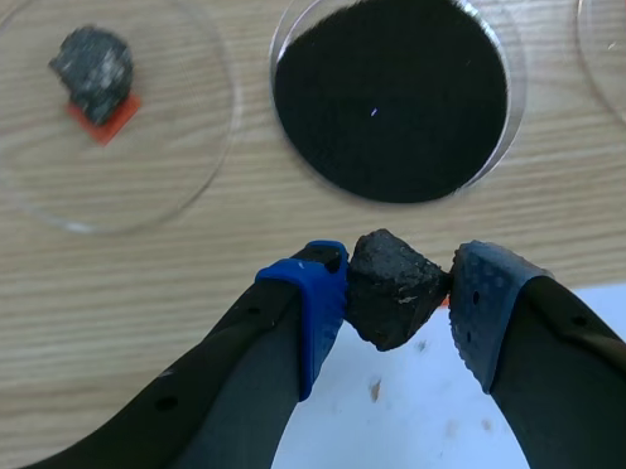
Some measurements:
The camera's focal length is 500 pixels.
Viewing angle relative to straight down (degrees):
5 degrees
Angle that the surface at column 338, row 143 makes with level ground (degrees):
1 degree
